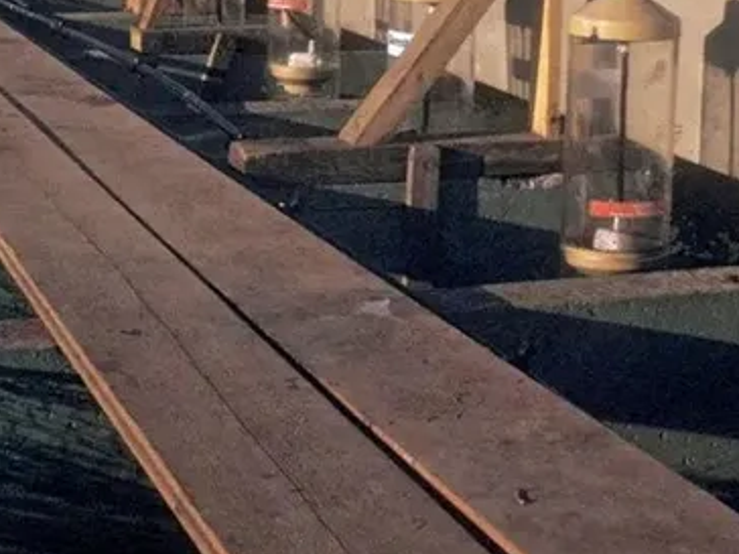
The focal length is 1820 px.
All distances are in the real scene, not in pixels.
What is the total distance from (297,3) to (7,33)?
3.76 ft

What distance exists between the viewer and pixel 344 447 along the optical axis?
2.86 m

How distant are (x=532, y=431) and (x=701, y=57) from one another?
253cm

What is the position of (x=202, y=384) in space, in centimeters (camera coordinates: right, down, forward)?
(-29, 18, 315)

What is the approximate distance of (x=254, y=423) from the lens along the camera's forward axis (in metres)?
2.96

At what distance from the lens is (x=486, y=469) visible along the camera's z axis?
2.76 meters

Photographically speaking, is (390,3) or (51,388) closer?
(51,388)

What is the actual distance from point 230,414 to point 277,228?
1.22 meters

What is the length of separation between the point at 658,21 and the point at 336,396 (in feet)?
5.17

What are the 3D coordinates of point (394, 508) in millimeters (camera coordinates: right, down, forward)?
(37, 331, 2645)

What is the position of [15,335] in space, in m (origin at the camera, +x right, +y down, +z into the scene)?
(-0.70, 0.12, 3.64)

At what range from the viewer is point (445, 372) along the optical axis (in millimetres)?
3202

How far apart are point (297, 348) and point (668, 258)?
6.44 ft

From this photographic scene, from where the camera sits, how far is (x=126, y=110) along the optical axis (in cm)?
561

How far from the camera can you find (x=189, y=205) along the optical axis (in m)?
4.39

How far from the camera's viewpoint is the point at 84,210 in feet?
14.3

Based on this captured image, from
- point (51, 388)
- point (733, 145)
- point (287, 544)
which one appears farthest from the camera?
point (733, 145)

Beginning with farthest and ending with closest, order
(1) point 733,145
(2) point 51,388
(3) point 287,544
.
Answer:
(1) point 733,145, (2) point 51,388, (3) point 287,544

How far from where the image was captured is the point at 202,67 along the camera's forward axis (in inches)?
313

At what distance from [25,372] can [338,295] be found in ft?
2.16

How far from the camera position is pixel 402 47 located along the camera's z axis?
20.5 feet

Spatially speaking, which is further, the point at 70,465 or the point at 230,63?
the point at 230,63

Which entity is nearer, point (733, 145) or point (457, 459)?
point (457, 459)
